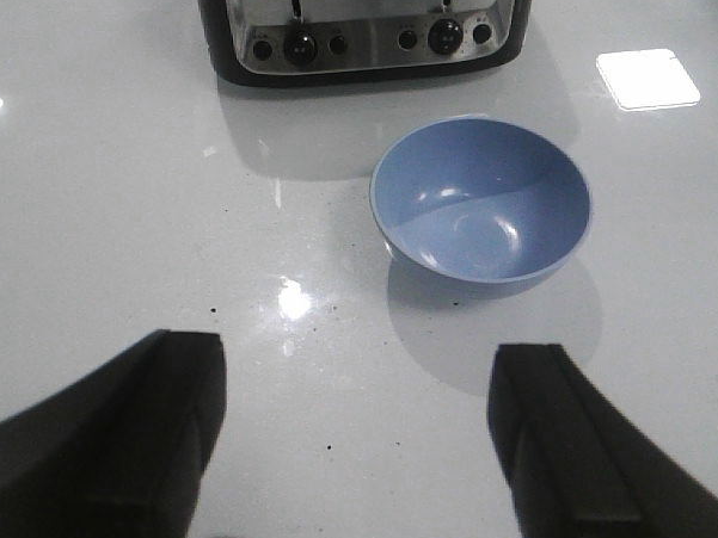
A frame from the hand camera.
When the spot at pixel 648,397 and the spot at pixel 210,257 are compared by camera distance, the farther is the spot at pixel 210,257.
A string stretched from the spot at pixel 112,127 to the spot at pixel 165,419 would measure 45 centimetres.
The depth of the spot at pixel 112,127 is 48 centimetres.
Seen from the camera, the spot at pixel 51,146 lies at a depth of 47 centimetres.
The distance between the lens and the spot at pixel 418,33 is 46 centimetres.
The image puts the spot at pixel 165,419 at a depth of 9 centimetres.
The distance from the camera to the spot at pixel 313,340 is 37 centimetres.
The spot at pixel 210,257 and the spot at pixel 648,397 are 29 centimetres apart.
